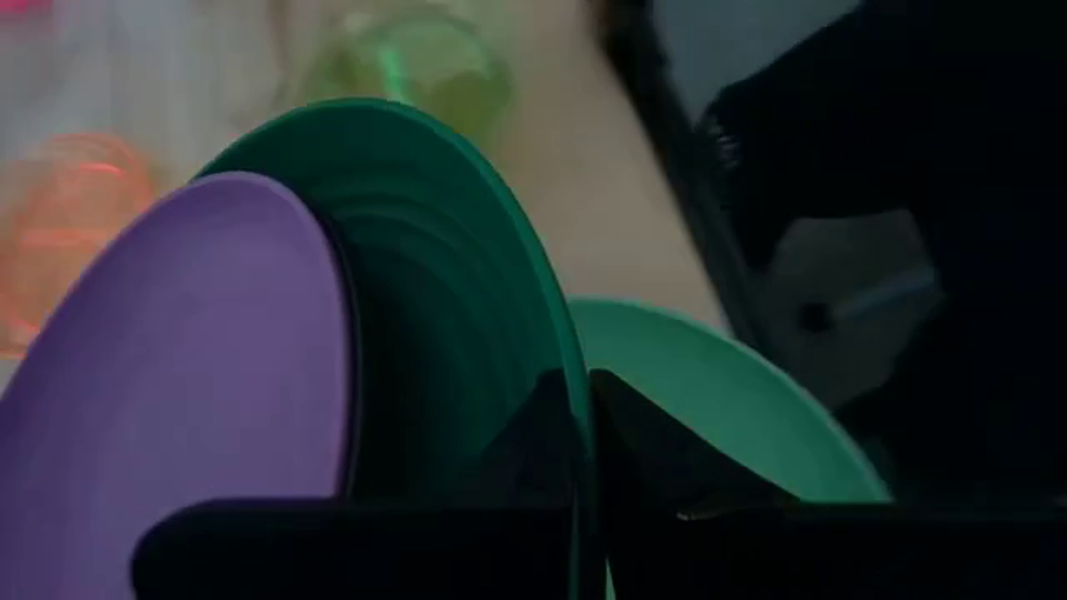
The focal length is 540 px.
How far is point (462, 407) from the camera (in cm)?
13.5
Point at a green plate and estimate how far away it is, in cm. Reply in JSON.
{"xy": [702, 375], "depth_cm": 23.8}
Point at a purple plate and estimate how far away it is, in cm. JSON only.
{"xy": [175, 400], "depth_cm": 16.2}
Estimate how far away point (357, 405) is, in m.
0.12
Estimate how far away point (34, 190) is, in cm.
39.8
